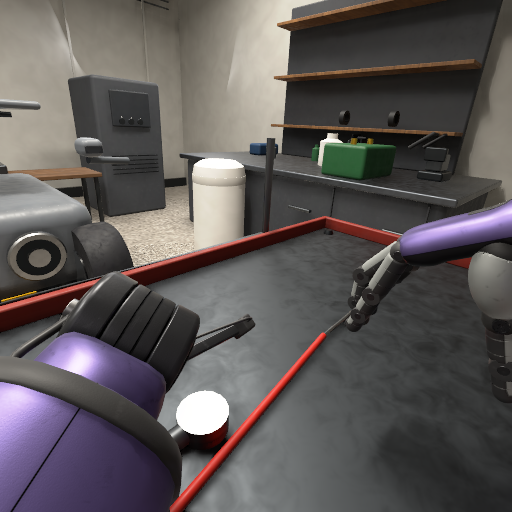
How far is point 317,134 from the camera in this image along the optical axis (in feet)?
14.25

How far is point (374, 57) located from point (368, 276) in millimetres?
4042

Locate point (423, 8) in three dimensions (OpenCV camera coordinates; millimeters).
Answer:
(1685, -2490, 3165)

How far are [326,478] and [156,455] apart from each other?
1.444 feet

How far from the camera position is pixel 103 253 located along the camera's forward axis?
2043 millimetres

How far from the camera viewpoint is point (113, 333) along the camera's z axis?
0.692ft

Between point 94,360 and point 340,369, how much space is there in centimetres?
62.3

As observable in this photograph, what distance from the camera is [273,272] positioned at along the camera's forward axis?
115.3cm

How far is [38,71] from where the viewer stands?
4919mm

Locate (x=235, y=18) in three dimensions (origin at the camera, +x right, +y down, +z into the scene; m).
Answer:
(-0.338, -3.912, 5.183)

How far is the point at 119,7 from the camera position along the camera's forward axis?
5.42 metres

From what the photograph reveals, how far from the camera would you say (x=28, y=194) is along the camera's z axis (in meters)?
2.26

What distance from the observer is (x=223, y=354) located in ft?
2.40

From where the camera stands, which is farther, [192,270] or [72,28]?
[72,28]

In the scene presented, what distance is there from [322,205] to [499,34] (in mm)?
2374

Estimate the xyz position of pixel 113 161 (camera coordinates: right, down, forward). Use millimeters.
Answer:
(-1164, -772, 2571)

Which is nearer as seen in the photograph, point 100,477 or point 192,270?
point 100,477

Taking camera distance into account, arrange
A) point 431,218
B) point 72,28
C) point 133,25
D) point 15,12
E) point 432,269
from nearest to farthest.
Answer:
point 432,269, point 431,218, point 15,12, point 72,28, point 133,25

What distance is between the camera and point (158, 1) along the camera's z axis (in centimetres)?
582.3

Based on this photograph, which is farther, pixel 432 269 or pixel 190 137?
pixel 190 137

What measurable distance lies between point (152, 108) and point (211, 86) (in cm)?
189.3

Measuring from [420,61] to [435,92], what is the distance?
0.37 metres

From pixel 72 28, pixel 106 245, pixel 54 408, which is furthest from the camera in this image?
pixel 72 28
